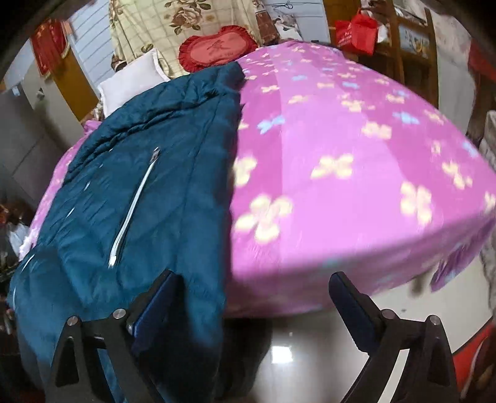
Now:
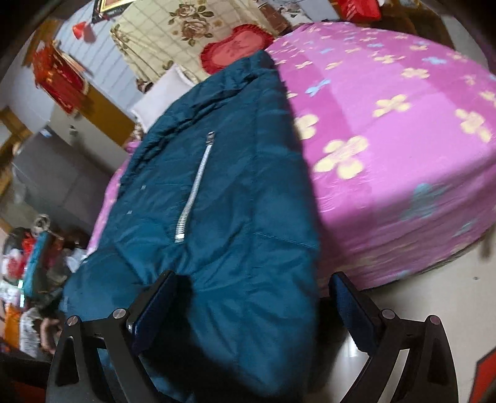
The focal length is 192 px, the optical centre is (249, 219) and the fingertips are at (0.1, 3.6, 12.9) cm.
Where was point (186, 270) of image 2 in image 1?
[116, 300]
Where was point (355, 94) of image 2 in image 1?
[304, 142]
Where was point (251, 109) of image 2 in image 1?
[198, 136]
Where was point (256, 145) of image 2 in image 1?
[189, 186]
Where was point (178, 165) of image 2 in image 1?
[122, 175]
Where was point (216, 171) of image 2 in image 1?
[150, 202]
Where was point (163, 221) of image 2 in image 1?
[100, 240]
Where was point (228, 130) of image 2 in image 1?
[171, 154]
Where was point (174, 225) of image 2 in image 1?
[109, 249]
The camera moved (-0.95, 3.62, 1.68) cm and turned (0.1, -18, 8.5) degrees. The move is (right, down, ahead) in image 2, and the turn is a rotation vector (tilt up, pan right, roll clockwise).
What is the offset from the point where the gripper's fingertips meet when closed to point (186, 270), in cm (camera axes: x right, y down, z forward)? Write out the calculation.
Match in image 1: (116, 300)
Lens distortion: too large to triangulate
Depth: about 11.5 cm
Right of the camera: about -4.1 cm
Down from the camera: about 3.3 cm
From the fingertips = (right, down, depth) - fingertips = (-4.1, 3.3, 11.5) - (0.1, 3.6, 12.9) = (-4.2, -0.3, -1.4) cm
Is that point where the fingertips would close? maybe
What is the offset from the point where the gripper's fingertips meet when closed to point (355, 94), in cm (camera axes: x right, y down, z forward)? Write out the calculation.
Match in image 1: (304, 142)
Lens distortion: too large to triangulate
Depth: about 13.8 cm
Right of the camera: about 10.5 cm
Down from the camera: about -12.5 cm
From the fingertips = (right, down, depth) - fingertips = (10.5, -12.5, 13.8) - (0.1, 3.6, 12.9) = (10.4, -16.1, 0.9) cm
Is that point where the fingertips would close? no
